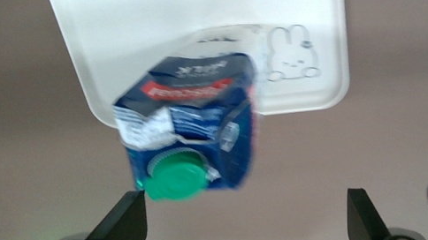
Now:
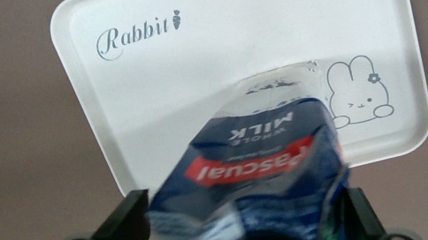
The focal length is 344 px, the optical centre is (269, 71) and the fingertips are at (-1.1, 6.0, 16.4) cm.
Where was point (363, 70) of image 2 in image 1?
[299, 37]
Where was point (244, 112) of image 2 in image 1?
[192, 56]
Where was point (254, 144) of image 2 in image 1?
[194, 78]
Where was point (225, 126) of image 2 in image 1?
[176, 63]
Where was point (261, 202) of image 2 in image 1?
[186, 110]
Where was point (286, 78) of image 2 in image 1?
[231, 35]
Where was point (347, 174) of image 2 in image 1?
[250, 106]
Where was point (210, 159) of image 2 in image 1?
[159, 83]
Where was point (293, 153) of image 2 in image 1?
[215, 87]
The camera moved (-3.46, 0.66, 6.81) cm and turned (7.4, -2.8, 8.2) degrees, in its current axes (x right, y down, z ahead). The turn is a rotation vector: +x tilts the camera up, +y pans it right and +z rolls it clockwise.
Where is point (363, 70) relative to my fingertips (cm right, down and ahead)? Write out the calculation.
Match in image 1: (299, 37)
Lens distortion: small
Corrected for the turn = (299, 37) rotated by (-7.4, 2.8, -8.2) degrees = (314, 76)
Parallax in x = 314 − 363 = -49 px
Pixels from centre = 314 − 269 = 45 px
Depth = (focal length × move right − pixels from centre × move ahead) / parallax = (344 × (-3.46) − 45 × 6.81) / (-49) = (-1190.24 − 306.45) / (-49) = -1496.69 / (-49) = 30.5 cm
Right of the camera = (x − centre x) × depth / focal length = (363 − 269) × 30.5 / 344 = 8.3 cm
Down from the camera = (y − centre y) × depth / focal length = (70 − 71) × 30.5 / 344 = -0.1 cm
From the fingertips = (right, down, depth) − fingertips = (8.3, -0.1, 30.5) − (-1.1, 6.0, 16.4) = (9.4, -6.1, 14.1) cm
Between the fingers? no
